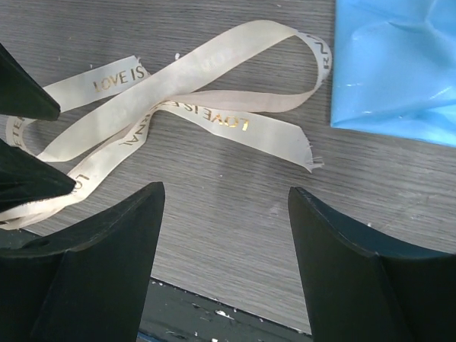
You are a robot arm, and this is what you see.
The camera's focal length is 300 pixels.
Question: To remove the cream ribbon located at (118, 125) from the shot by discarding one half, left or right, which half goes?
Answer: left

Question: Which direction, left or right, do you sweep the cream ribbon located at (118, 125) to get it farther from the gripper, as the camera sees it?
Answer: left

